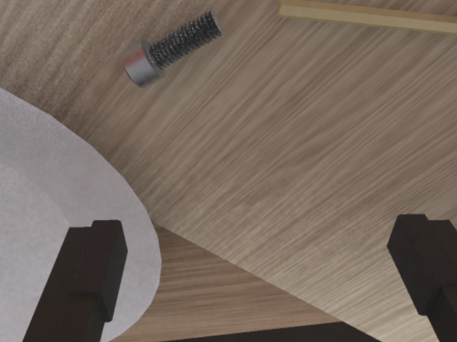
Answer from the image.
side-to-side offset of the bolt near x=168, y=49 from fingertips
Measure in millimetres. left by 30 millimetres
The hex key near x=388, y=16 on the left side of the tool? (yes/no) no
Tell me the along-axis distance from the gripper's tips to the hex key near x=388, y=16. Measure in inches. 2.2 inches
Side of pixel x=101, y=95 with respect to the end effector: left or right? left
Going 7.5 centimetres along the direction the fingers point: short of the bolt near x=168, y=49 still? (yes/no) no
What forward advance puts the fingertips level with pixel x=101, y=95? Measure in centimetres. 5.7 centimetres
